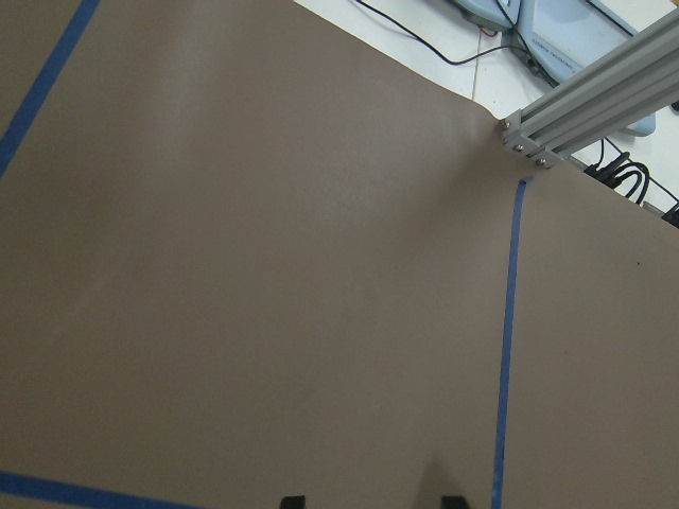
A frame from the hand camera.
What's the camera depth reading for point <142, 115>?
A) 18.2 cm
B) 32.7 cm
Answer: B
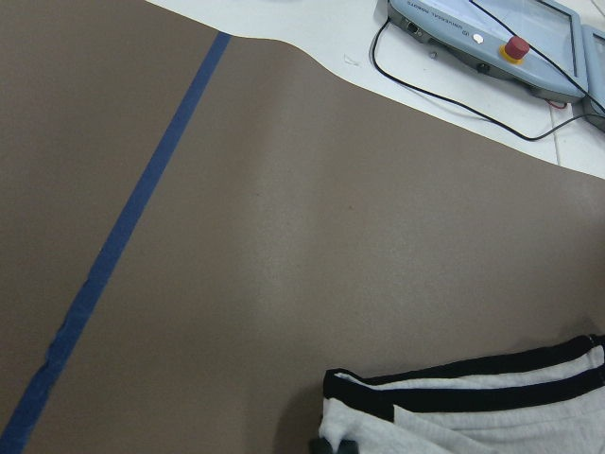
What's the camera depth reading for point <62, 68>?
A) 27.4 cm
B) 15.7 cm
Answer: A
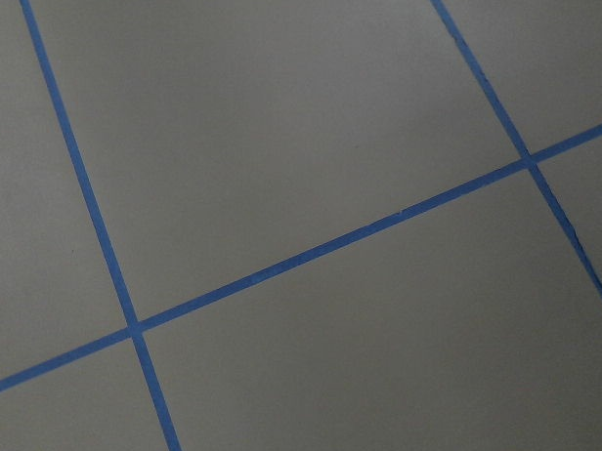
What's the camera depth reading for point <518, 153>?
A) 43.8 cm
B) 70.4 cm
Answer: A
